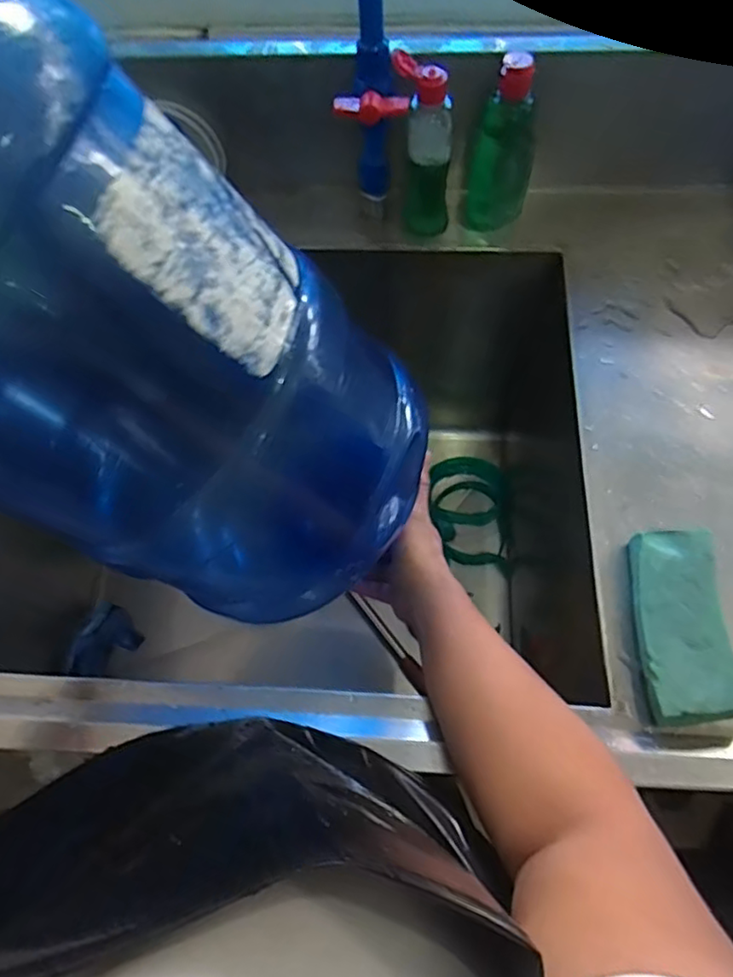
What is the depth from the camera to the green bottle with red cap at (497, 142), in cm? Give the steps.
Edges: (516, 51), (490, 233)
True span across the line of sight ≈ 18.1 cm
Apparent span = √((516 - 490)² + (233 - 51)²) = 184 px
Focal length ≈ 620 px
Distance = focal length · true span / apparent span = 620 · 18.1 / 184 = 61.0 cm
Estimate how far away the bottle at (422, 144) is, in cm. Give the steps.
Edges: (410, 55), (424, 238)
True span across the line of sight ≈ 18.0 cm
Apparent span = √((424 - 410)² + (238 - 55)²) = 184 px
Distance = focal length · true span / apparent span = 620 · 18.0 / 184 = 60.7 cm
